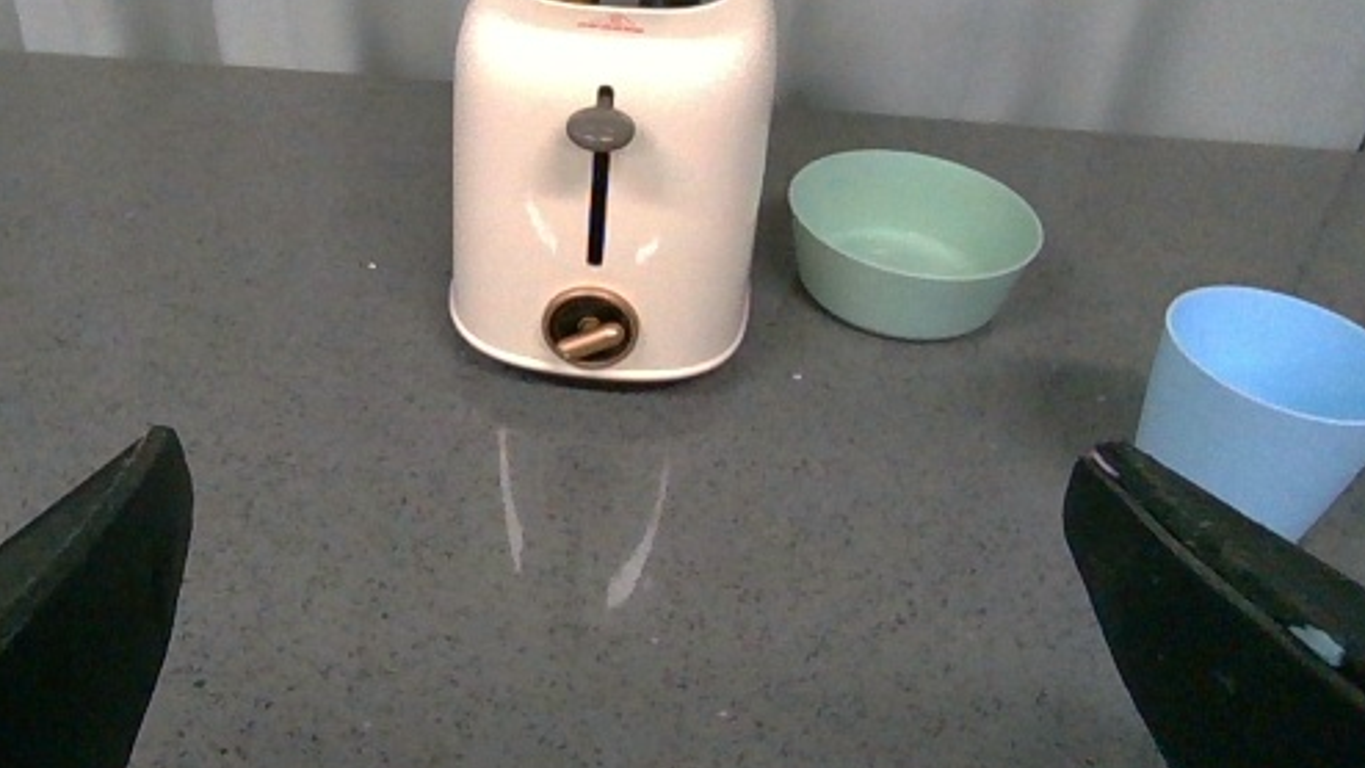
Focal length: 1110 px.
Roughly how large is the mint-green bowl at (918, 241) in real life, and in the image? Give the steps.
Real size ≈ 11.3 cm
Opposite edges: (797, 244), (1040, 244)
Apparent size = 1040 − 797 = 243 px
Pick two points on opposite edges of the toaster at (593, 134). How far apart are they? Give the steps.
Real size ≈ 12.1 cm
Opposite edges: (455, 121), (763, 152)
Apparent size = √((763 − 455)² + (152 − 121)²) = 310 px
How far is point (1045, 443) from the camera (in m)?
0.46
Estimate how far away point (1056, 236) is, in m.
0.61
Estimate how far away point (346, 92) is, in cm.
75.6
